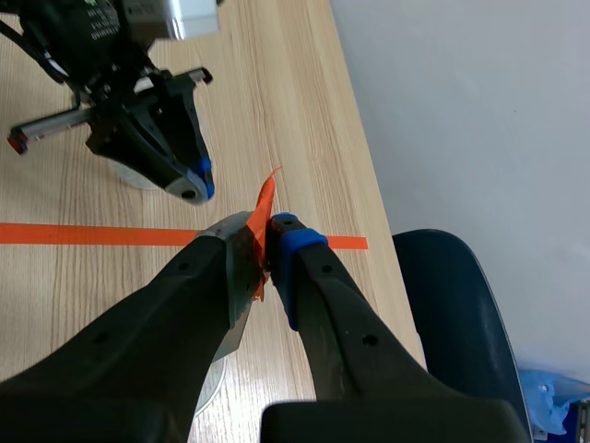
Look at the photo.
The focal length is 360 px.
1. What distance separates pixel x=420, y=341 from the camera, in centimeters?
59.0 centimeters
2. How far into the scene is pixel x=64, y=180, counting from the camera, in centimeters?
37.0 centimeters
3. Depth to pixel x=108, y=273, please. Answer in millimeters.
360 millimeters
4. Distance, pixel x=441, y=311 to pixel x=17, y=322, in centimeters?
55.2 centimeters
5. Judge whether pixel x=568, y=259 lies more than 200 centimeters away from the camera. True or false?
False
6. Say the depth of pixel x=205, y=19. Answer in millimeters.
207 millimeters
